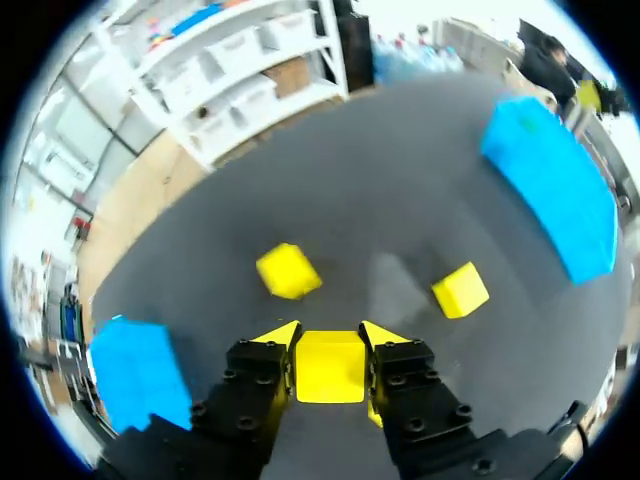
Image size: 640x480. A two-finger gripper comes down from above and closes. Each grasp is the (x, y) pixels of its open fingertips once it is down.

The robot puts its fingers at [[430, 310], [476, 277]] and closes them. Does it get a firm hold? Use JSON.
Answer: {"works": true}

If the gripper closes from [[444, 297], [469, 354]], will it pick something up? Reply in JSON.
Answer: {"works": false, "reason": "finger_hits_object"}

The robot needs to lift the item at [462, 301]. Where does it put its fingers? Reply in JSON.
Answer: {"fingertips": [[440, 263], [469, 321]]}

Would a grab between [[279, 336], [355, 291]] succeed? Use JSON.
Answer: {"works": false, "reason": "misses"}

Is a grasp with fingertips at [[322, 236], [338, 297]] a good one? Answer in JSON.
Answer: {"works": false, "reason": "misses"}

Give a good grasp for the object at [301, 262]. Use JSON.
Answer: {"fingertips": [[267, 291], [321, 258]]}

